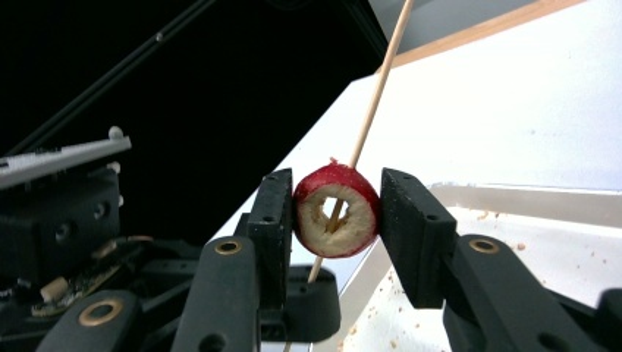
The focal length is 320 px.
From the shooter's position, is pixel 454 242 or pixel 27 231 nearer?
pixel 454 242

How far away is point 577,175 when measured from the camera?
0.176 metres

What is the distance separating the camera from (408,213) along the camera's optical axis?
79mm

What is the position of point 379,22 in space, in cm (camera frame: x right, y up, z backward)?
(42.2, 93.7, -192.6)

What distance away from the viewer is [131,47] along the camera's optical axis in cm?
117.4

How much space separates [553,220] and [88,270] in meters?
0.226

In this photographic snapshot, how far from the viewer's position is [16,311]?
0.405 ft

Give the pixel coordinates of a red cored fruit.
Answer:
(336, 211)

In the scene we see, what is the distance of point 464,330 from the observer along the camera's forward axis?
6.5cm

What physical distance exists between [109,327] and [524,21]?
1.600 feet

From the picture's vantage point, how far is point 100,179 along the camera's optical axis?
5.65 inches

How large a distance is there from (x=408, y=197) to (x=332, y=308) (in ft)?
0.196

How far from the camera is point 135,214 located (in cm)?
124.4

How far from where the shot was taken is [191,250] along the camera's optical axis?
6.31 inches

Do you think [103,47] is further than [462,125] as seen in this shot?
Yes

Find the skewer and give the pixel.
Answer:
[373, 100]

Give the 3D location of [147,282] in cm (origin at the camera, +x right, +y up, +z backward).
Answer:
(-7.4, -4.8, -14.4)

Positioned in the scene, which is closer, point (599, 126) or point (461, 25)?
point (599, 126)

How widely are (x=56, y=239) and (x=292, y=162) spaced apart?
40.7 cm
